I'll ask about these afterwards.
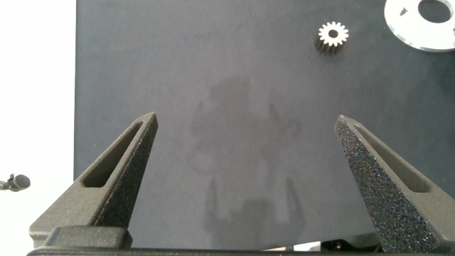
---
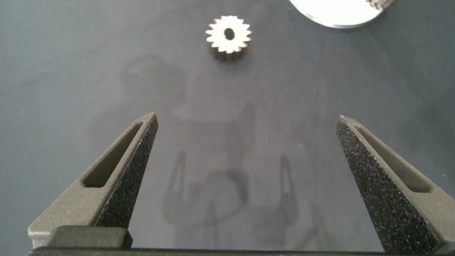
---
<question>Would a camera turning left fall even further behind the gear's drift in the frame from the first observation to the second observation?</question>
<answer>no</answer>
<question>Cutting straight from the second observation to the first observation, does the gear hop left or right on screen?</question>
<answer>right</answer>
